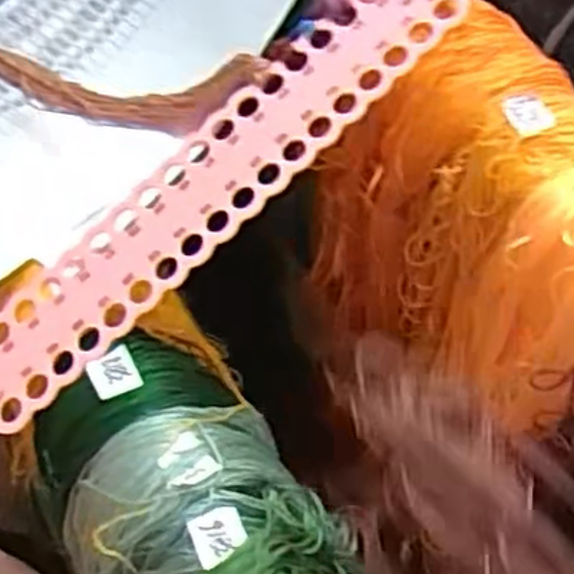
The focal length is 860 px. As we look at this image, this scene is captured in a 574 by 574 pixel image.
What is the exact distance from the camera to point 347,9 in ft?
1.396

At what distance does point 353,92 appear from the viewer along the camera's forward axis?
40.3 cm

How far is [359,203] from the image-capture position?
44.9 centimetres

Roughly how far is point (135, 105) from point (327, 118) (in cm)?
12.1

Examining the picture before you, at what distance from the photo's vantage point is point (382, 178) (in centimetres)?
42.5

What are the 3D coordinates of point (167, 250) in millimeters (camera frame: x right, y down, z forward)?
(-54, -15, 407)

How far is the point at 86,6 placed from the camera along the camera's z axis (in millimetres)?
520

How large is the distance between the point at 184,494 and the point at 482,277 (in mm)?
161

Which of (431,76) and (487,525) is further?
(431,76)

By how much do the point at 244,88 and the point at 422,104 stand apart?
8.7 cm

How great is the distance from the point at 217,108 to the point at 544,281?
18.6cm

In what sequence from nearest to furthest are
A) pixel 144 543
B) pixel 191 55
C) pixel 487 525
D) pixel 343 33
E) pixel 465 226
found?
pixel 487 525
pixel 144 543
pixel 465 226
pixel 343 33
pixel 191 55

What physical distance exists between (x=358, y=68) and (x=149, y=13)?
0.149 metres

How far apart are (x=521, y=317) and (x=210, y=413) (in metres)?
0.144

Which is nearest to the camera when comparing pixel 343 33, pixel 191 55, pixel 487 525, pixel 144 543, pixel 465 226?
pixel 487 525

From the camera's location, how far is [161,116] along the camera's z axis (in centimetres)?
46.5

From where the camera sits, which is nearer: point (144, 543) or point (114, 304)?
point (144, 543)

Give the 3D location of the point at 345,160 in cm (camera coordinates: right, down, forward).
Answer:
(3.1, -6.4, 44.8)

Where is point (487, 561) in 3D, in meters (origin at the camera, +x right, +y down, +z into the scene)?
(0.062, 0.085, 0.252)

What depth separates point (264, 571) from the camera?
0.329 meters

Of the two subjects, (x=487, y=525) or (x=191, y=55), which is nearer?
(x=487, y=525)

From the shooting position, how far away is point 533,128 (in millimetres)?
365

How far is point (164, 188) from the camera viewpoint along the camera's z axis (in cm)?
42.3
